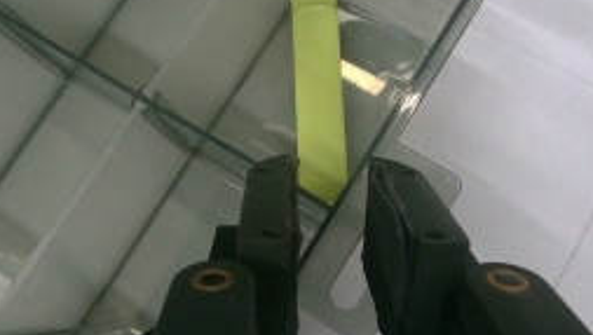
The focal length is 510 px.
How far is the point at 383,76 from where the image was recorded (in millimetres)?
151

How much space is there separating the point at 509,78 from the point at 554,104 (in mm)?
14

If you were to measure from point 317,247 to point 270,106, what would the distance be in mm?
64

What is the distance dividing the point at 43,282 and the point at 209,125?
0.064 m

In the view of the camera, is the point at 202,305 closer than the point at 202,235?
Yes

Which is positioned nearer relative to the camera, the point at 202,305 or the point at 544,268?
the point at 202,305

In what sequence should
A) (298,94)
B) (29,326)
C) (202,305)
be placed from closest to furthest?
(202,305) < (29,326) < (298,94)

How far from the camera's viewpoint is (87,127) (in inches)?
6.15

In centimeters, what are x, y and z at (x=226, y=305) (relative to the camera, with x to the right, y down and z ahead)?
(-0.9, 1.8, 6.5)

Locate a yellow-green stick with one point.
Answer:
[317,73]

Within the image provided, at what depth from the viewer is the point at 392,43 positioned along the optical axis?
15.4 cm

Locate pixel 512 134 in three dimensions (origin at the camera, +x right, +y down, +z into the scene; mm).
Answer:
(61, -9, 145)

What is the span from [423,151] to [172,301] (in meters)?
0.099

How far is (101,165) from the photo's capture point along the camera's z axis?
0.109 metres

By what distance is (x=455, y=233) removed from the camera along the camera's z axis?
0.243 ft

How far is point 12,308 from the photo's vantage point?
0.108m

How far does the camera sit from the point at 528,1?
155mm

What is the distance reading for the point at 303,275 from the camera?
4.17 inches
